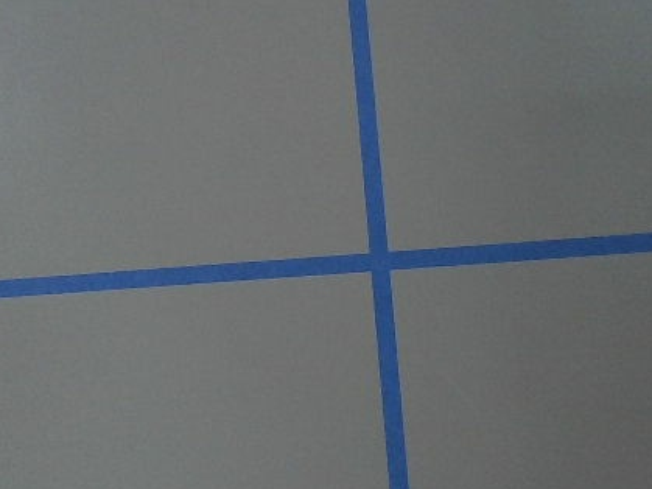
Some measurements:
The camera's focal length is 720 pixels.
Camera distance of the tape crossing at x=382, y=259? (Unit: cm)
approximately 39.5 centimetres
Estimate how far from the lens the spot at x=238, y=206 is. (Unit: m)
approximately 0.396 metres
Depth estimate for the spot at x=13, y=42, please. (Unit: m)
approximately 0.403 metres
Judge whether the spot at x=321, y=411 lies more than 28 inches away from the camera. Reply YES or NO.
NO
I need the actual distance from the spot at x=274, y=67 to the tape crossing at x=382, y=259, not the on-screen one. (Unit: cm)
approximately 12.2 centimetres
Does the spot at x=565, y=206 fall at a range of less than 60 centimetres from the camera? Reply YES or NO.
YES
